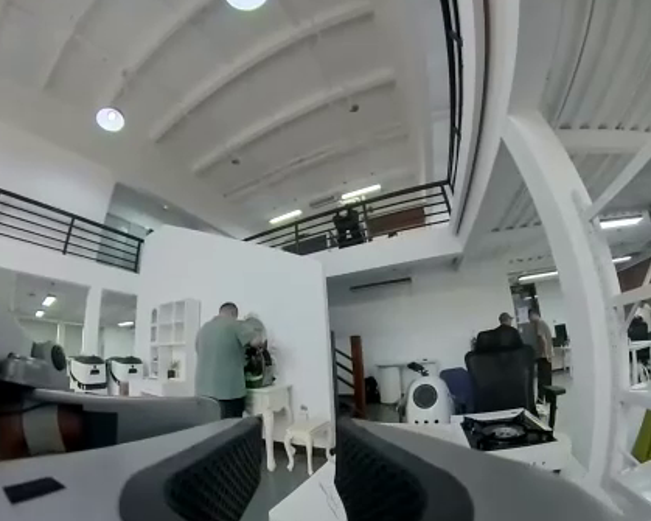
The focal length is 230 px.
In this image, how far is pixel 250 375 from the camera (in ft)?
6.111

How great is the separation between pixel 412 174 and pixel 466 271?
3.792m

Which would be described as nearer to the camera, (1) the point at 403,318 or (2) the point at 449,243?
(2) the point at 449,243

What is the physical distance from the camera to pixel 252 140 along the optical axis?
553.0cm

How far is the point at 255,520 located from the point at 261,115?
263.95 inches

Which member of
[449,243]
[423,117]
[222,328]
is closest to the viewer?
[222,328]

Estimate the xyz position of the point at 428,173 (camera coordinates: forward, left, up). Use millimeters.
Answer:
(5438, -2432, 2096)

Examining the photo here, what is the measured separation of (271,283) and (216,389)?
1.327 m

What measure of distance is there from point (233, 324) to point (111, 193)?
4.714 m

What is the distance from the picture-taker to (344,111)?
5158mm

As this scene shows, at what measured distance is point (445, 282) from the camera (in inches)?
174.79

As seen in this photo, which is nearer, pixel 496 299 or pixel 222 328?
pixel 222 328

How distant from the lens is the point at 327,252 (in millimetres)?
4219

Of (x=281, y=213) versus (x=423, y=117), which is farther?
(x=281, y=213)

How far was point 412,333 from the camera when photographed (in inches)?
169.02

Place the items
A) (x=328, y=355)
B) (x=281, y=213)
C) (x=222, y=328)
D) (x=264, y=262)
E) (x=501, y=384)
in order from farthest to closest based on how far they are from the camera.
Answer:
(x=281, y=213)
(x=264, y=262)
(x=328, y=355)
(x=222, y=328)
(x=501, y=384)

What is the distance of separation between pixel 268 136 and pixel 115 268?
4580 mm

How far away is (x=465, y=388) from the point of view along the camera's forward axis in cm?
158.7

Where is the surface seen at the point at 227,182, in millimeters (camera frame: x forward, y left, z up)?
(6654, 2860, 2411)

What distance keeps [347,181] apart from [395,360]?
17.401 ft

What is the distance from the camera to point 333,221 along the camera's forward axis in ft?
15.070

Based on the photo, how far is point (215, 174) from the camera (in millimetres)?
6310

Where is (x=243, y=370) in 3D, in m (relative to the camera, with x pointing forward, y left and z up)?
(1.806, 0.711, -0.954)
